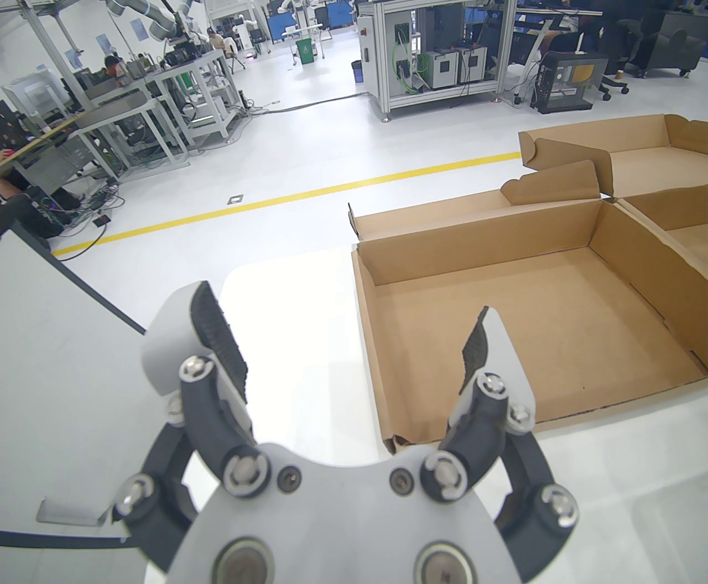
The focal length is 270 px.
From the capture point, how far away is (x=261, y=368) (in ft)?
1.022

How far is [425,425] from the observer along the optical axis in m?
0.236

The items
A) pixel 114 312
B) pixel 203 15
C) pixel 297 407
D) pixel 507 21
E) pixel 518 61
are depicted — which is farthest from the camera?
pixel 203 15

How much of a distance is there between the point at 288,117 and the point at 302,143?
2.904ft

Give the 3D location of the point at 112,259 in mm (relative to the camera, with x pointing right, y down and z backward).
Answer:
(-1567, -239, -1747)

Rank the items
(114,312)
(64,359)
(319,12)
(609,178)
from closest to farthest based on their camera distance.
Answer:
1. (609,178)
2. (64,359)
3. (114,312)
4. (319,12)

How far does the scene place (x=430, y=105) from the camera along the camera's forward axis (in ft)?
8.274

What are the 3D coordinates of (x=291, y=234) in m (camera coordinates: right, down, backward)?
(-0.285, -0.357, -1.570)

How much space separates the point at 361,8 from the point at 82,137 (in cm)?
278.1

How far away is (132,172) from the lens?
2728 mm

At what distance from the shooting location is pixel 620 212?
28.0 centimetres

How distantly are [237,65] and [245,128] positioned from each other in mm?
3314

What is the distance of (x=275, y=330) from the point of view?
0.343 metres

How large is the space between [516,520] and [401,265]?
298 millimetres

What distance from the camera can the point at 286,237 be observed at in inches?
61.33

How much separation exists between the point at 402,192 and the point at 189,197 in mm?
1706

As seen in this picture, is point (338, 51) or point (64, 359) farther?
point (338, 51)

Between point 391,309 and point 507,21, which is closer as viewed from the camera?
point 391,309

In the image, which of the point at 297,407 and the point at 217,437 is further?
the point at 297,407

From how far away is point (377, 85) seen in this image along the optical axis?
234.8 centimetres

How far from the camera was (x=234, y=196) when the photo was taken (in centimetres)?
199.0

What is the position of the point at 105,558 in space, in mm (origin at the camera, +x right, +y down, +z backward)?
(-412, 465, -401)

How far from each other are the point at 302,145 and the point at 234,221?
1127 mm
